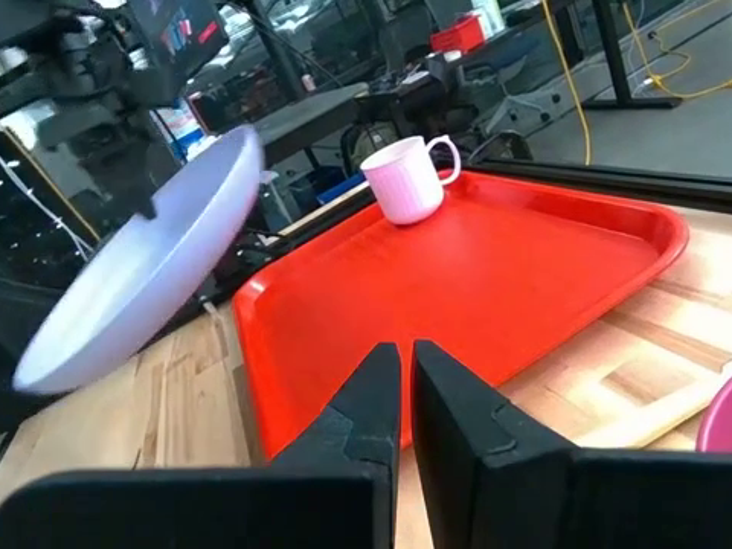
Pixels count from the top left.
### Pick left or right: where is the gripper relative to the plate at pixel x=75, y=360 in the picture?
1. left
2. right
2

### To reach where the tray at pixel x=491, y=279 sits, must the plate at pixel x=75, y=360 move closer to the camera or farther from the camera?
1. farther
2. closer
1

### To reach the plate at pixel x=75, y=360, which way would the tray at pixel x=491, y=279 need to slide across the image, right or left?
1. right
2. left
2

